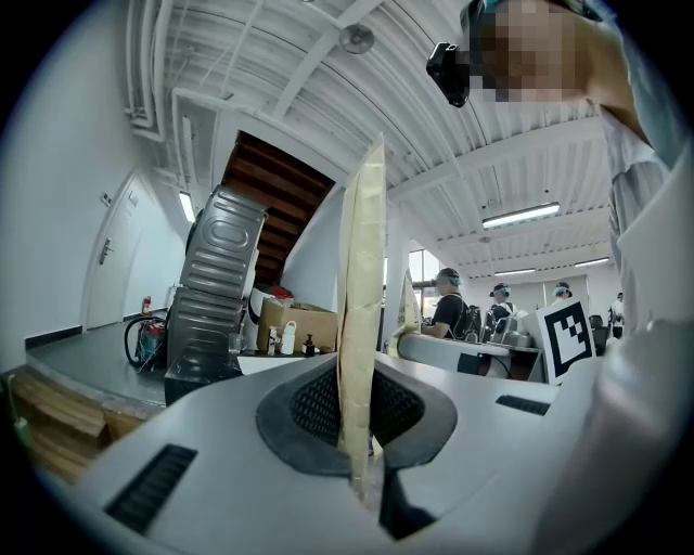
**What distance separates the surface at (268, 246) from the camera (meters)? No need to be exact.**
2.6

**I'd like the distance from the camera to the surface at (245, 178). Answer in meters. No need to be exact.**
1.7

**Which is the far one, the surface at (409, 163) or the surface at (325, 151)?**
surface at (409, 163)

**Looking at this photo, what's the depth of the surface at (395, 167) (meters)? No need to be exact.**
1.8

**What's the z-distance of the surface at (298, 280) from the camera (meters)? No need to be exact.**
2.4

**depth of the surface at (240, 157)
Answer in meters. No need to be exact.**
1.5

